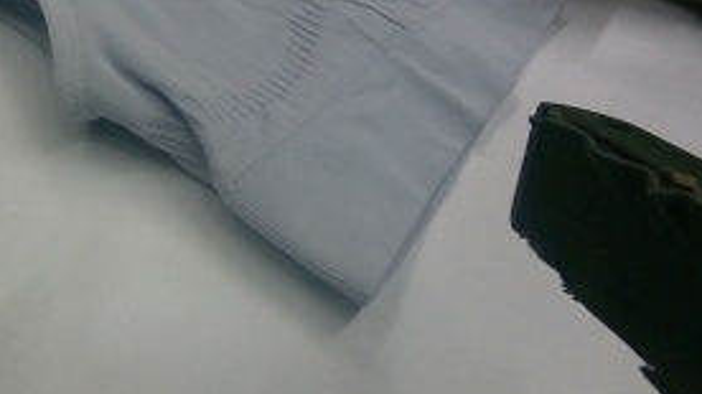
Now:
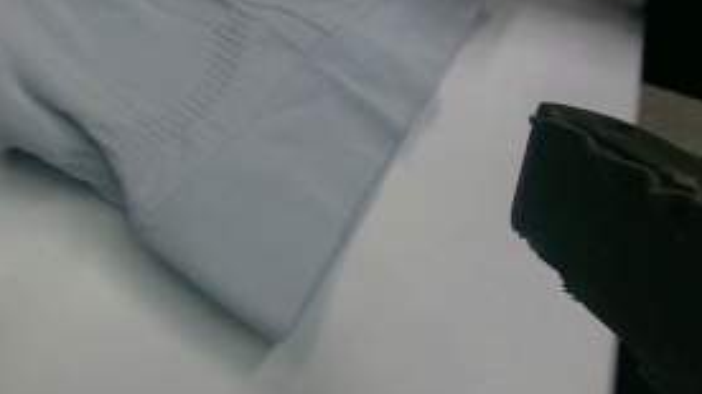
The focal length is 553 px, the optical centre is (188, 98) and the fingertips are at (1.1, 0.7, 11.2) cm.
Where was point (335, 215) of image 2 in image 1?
[415, 195]
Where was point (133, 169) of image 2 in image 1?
[217, 138]
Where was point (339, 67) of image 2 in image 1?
[415, 58]
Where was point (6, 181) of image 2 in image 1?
[88, 153]
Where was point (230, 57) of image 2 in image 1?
[306, 44]
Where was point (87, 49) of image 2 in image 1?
[169, 32]
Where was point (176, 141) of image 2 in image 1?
[257, 116]
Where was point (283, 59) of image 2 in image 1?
[358, 49]
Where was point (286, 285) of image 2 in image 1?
[369, 252]
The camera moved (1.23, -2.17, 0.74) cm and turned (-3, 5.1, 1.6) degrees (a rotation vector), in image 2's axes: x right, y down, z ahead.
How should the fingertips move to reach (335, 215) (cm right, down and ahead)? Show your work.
In image 1: (415, 195)
Lens distortion: small
Without the rotation = (415, 195) rotated by (3, -5.1, -1.6) degrees = (360, 157)
Shift in y = 157 - 215 = -58 px
Pixels from centre = 157 - 98 = 59 px
Depth = (focal length * move down - pixels from centre * move ahead) / shift = (553 * (-2.17) - 59 * 0.74) / (-58) = (-1200.01 - 43.66) / (-58) = -1243.67 / (-58) = 21.4 cm
Right of the camera = (x - centre x) * depth / focal length = (335 - 188) * 21.4 / 553 = 5.7 cm
Down from the camera = (y - centre y) * depth / focal length = (215 - 98) * 21.4 / 553 = 4.5 cm
Offset = (right, down, depth) - fingertips = (5.7, 4.5, 21.4) - (1.1, 0.7, 11.2) = (4.6, 3.8, 10.2) cm
If I closed now, would that point be between the fingertips? no
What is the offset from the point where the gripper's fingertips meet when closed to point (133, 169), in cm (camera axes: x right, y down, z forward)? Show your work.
In image 1: (217, 138)
Lens distortion: small
Without the rotation = (217, 138) rotated by (3, -5.1, -1.6) degrees = (168, 109)
Shift in y = 109 - 169 = -60 px
Pixels from centre = 109 - 98 = 11 px
Depth = (focal length * move down - pixels from centre * move ahead) / shift = (553 * (-2.17) - 11 * 0.74) / (-60) = (-1200.01 - 8.14) / (-60) = -1208.15 / (-60) = 20.1 cm
Right of the camera = (x - centre x) * depth / focal length = (133 - 188) * 20.1 / 553 = -2.0 cm
Down from the camera = (y - centre y) * depth / focal length = (169 - 98) * 20.1 / 553 = 2.6 cm
Offset = (right, down, depth) - fingertips = (-2.0, 2.6, 20.1) - (1.1, 0.7, 11.2) = (-3.1, 1.9, 8.9) cm
If I closed now, would that point be between the fingertips? no
